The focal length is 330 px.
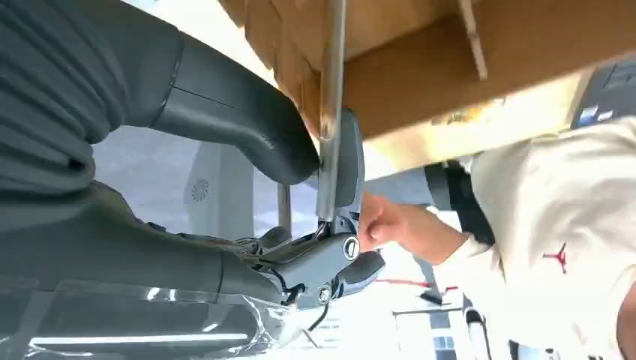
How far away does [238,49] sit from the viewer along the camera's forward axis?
0.998ft

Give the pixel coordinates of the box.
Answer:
(420, 82)

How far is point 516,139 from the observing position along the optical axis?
20.83 inches

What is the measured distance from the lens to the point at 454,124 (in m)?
0.47

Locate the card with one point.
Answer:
[330, 112]

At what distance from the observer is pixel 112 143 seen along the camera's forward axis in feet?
6.23
